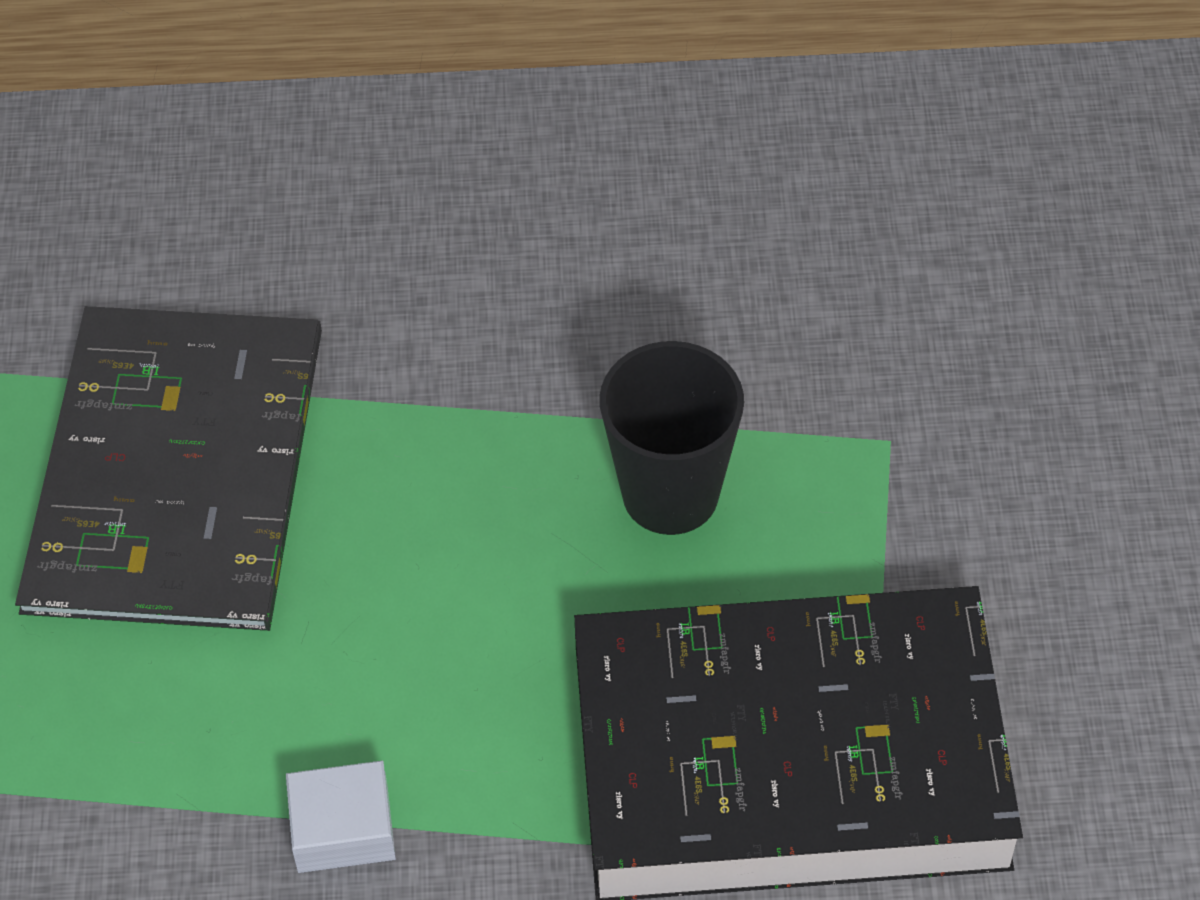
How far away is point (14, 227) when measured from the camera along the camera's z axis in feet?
4.494

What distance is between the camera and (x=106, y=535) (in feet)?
4.117

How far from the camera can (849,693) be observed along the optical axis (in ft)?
3.856

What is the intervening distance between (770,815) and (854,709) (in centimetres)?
6.3

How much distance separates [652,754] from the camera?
45.68 inches

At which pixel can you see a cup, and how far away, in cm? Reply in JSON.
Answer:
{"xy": [671, 419], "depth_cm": 126.3}

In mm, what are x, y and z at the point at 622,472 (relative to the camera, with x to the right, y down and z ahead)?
(10, 10, 1226)

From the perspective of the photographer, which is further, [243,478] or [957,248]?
[957,248]

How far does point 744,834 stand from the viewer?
44.83 inches

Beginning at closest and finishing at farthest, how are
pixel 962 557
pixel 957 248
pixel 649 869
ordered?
pixel 649 869
pixel 962 557
pixel 957 248

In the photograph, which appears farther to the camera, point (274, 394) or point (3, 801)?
point (274, 394)

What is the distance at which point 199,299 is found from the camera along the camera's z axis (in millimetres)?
1343

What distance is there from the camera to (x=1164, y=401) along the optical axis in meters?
1.300

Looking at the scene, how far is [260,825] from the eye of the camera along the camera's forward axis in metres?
1.182

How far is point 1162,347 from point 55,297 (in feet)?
1.803

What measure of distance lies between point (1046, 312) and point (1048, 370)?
0.116 feet

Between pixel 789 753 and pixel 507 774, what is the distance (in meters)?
0.128

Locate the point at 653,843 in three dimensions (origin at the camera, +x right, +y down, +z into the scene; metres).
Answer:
(0.023, 0.166, 1.137)
